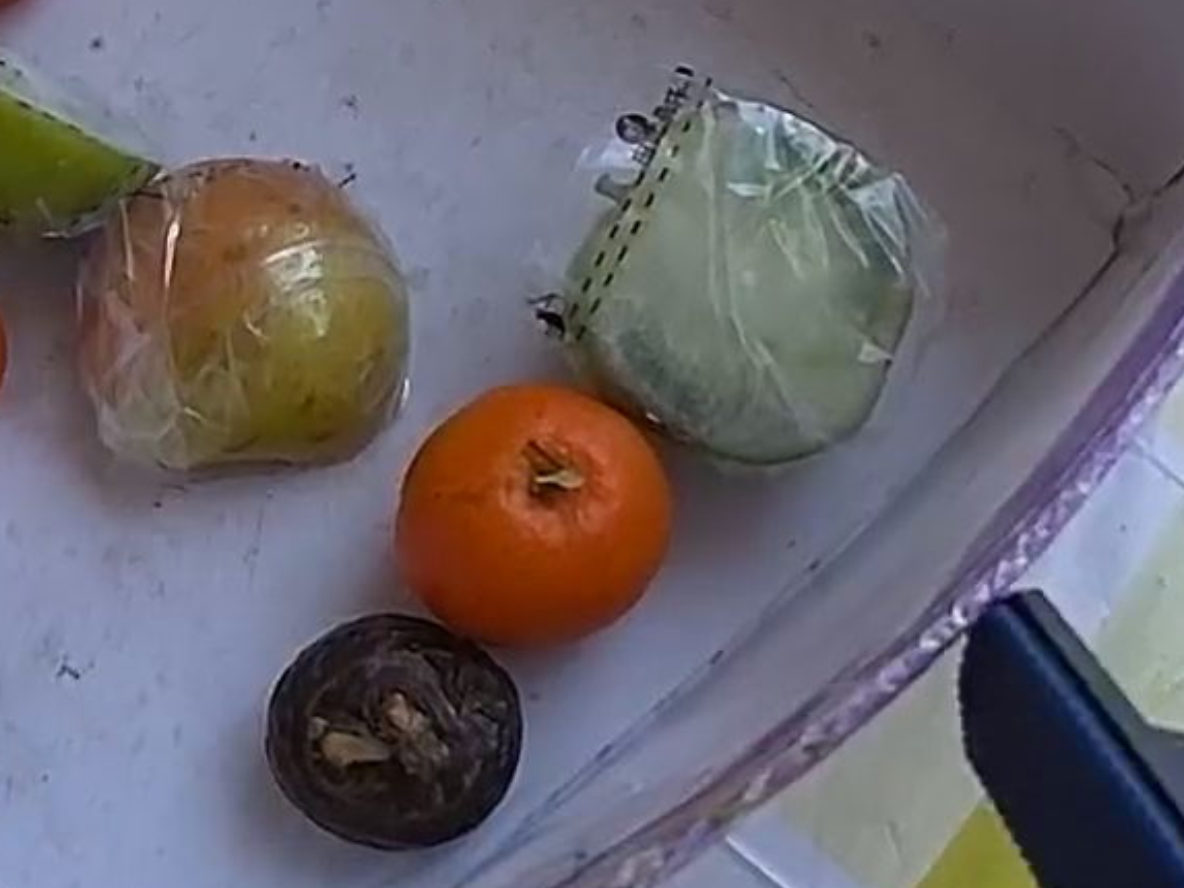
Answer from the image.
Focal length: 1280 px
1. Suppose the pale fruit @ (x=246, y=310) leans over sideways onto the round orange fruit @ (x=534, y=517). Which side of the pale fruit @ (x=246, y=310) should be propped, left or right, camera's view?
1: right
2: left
1
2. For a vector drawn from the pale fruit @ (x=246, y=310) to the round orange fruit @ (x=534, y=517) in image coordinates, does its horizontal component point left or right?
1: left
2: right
2
